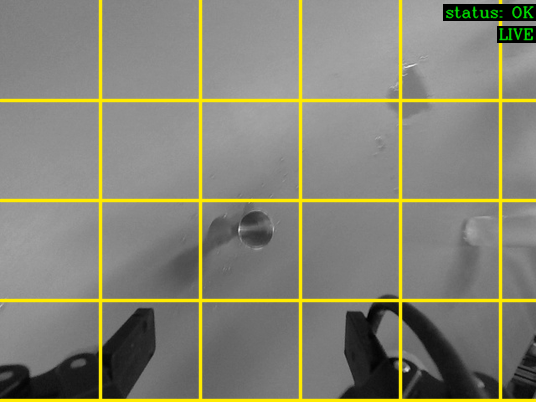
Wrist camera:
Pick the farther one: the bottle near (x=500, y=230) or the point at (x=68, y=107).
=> The bottle near (x=500, y=230)
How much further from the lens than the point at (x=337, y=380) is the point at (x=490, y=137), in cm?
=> 29.6 centimetres
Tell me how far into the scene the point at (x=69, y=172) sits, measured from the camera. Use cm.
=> 40.7 centimetres
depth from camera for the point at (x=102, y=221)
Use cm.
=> 42.1 centimetres
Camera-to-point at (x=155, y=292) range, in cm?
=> 44.7 centimetres
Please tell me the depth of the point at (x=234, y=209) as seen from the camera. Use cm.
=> 50.9 centimetres
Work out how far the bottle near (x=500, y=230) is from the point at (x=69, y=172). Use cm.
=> 83.1 centimetres
